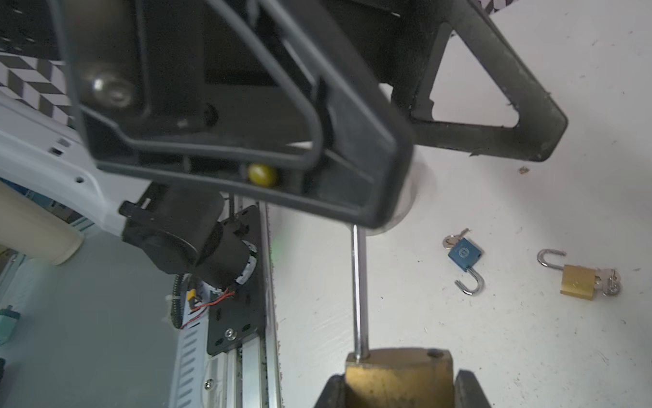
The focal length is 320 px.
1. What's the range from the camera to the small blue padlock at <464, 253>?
Approximately 29.8 centimetres.
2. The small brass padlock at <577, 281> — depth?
Around 23.3 centimetres.
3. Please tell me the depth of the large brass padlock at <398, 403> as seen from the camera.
7.9 centimetres or so.
